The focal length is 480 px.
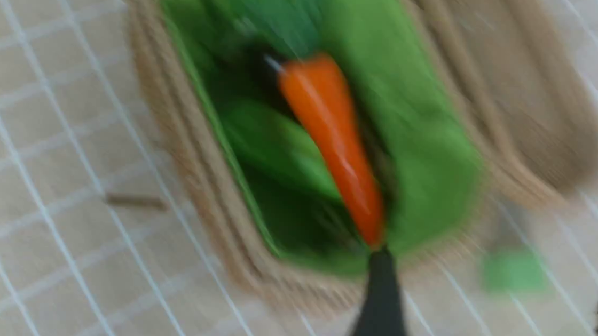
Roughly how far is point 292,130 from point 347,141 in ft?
0.15

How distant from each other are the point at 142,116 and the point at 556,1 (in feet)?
1.48

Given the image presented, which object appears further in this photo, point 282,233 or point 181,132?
point 282,233

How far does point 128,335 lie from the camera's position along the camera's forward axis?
14.26 inches

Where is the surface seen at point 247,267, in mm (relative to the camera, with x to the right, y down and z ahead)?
(-28, 55, 266)

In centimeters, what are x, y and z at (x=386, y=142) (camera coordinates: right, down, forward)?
(6.3, -1.9, 34.9)

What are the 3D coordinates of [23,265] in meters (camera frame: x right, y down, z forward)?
(-0.200, 0.071, 0.360)

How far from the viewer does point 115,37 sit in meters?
0.41

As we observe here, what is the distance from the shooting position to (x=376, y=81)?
1.133 feet

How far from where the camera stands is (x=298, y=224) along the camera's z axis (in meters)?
0.38

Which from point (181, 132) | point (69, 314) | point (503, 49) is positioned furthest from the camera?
point (503, 49)

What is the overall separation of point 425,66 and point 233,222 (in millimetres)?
162

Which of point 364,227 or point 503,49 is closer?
point 364,227

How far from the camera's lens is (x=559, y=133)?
0.43 metres

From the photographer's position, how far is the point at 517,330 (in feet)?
1.37

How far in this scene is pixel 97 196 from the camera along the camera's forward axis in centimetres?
38.1

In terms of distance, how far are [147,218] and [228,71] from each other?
132 mm

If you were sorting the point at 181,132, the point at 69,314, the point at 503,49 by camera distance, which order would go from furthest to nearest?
the point at 503,49 → the point at 69,314 → the point at 181,132

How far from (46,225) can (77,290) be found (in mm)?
54

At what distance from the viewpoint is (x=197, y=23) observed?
1.210 feet

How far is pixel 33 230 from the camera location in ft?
1.20

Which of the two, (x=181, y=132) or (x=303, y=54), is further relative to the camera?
(x=303, y=54)

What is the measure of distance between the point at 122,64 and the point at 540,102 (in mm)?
369
